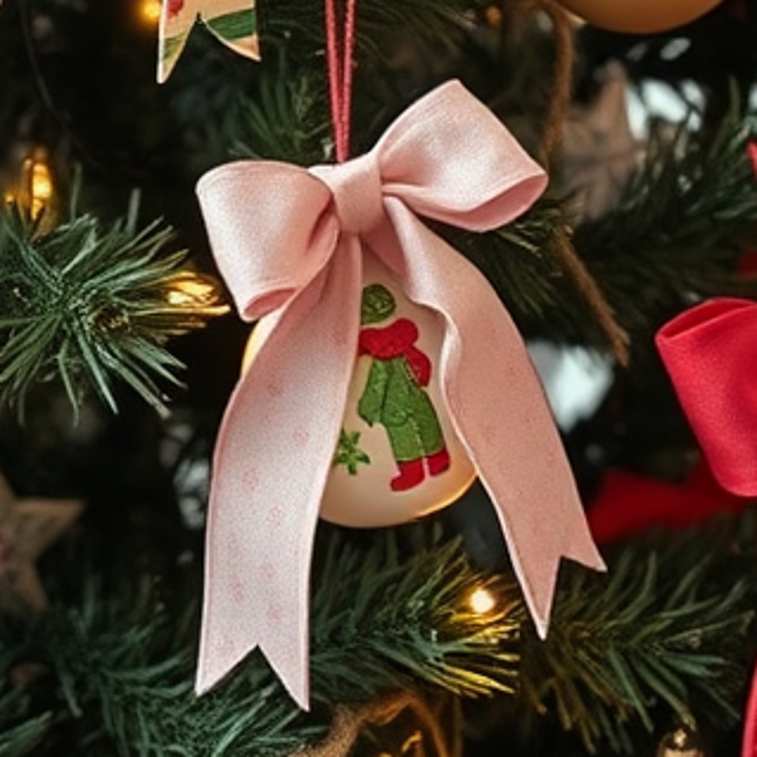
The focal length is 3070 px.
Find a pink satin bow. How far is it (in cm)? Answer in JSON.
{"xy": [314, 359], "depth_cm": 83.0}
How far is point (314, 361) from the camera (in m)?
0.830
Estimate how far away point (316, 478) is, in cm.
82.2
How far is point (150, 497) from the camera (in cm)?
103.7
